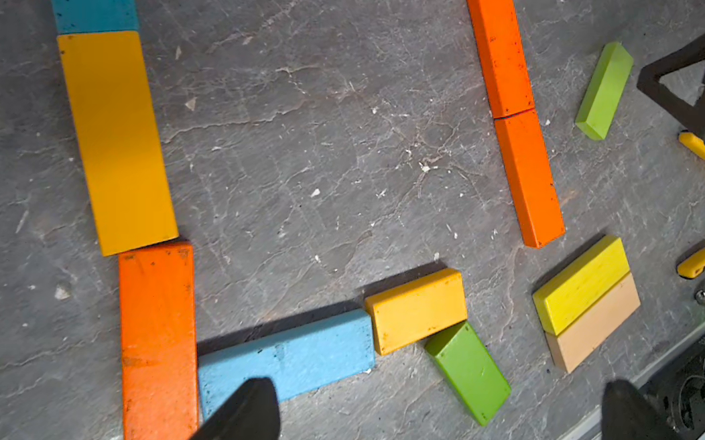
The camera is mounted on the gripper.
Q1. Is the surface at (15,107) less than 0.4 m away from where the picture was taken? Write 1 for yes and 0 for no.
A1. 1

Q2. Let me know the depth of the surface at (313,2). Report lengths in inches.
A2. 9.8 in

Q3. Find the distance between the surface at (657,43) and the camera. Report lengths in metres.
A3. 0.348 m

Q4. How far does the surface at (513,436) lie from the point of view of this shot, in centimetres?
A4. 32.2 cm

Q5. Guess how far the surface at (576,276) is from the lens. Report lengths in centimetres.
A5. 31.4 cm

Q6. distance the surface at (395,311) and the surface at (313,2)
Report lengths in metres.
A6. 0.172 m

